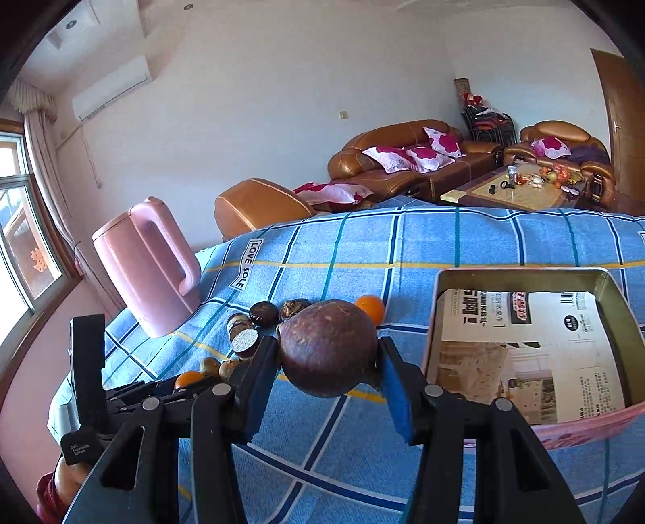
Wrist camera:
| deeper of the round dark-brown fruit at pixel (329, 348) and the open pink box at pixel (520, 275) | The open pink box |
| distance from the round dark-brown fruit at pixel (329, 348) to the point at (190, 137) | 234.2 cm |
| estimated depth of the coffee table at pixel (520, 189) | 110.1 cm |
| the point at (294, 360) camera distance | 10.0 cm |
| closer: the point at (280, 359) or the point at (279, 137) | The point at (280, 359) |
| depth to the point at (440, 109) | 273.8 cm |
